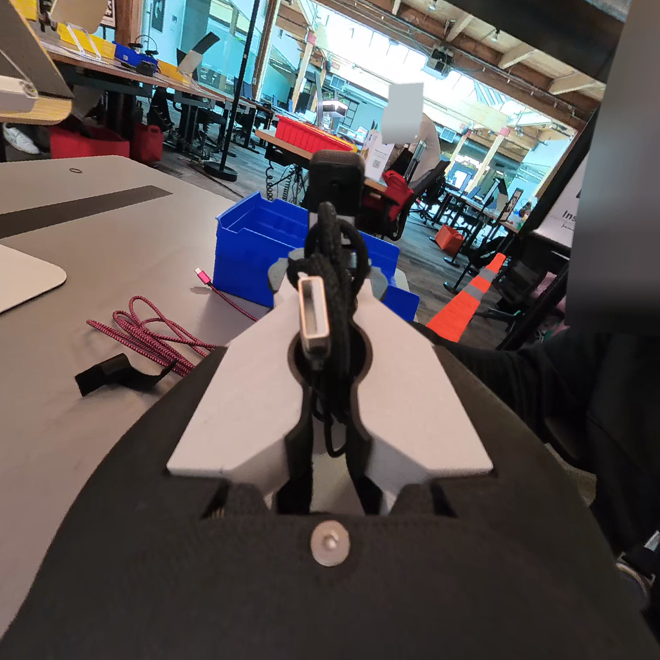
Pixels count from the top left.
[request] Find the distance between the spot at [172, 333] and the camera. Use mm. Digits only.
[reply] 357
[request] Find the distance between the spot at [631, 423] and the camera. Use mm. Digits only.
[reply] 303
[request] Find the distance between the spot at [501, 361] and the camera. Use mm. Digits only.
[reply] 428
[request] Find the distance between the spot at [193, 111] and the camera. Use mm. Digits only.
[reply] 3591
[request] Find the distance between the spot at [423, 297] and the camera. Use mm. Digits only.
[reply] 2929
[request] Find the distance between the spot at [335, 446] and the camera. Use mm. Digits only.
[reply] 314
